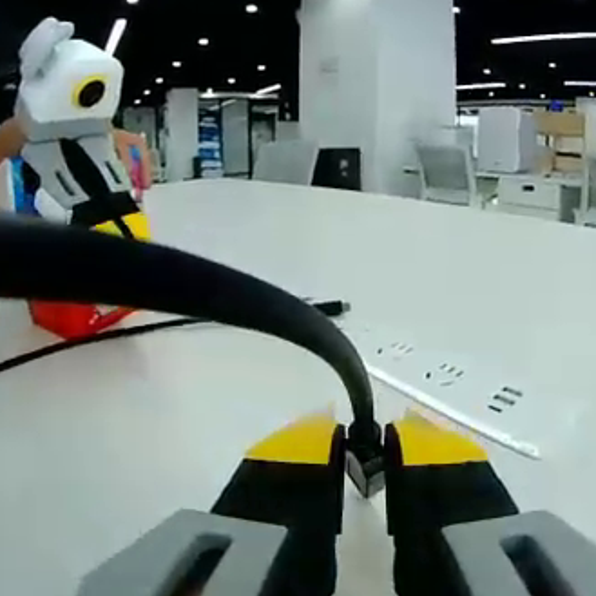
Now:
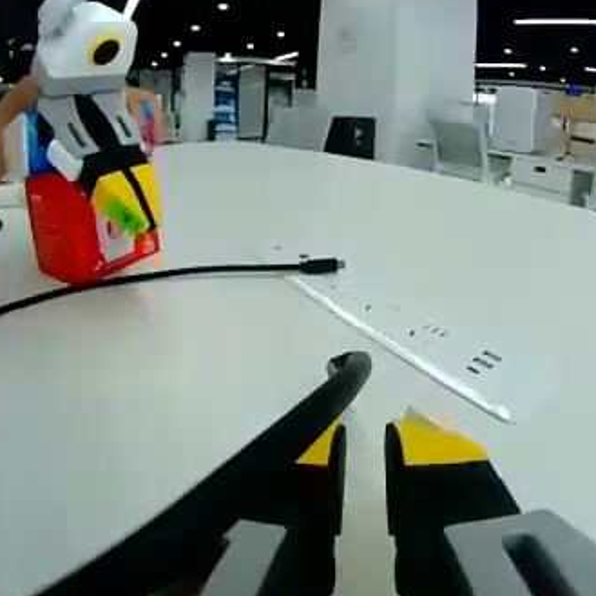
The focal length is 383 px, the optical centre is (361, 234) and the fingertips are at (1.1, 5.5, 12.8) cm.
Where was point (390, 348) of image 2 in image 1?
[405, 392]
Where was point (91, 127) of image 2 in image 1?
[79, 174]
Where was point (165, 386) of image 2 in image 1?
[166, 434]
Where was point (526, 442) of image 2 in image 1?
[554, 478]
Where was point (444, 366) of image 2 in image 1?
[465, 408]
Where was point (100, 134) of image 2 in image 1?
[89, 182]
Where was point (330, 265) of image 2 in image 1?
[335, 308]
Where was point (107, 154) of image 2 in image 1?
[97, 203]
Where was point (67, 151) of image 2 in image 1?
[55, 200]
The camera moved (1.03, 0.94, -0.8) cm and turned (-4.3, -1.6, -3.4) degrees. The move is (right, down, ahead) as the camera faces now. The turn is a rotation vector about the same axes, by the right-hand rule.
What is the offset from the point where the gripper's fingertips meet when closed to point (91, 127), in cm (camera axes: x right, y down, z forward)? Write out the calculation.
In image 1: (79, 174)
Lens distortion: too large to triangulate
Depth by eye ≈ 22.0 cm
Right of the camera ≈ -19.6 cm
Down from the camera ≈ -7.8 cm
Offset = (right, down, depth) − fingertips = (-19.6, -7.8, 22.0) − (1.1, 5.5, 12.8) = (-20.7, -13.3, 9.2) cm
If I closed now, would that point be between the fingertips? no
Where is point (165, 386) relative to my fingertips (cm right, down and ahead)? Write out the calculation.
In image 1: (166, 434)
Lens distortion: too large to triangulate
Depth by eye ≈ 16.8 cm
Right of the camera ≈ -10.1 cm
Down from the camera ≈ 7.9 cm
Offset = (right, down, depth) − fingertips = (-10.1, 7.9, 16.8) − (1.1, 5.5, 12.8) = (-11.2, 2.4, 4.0) cm
If I closed now, would that point be between the fingertips? no
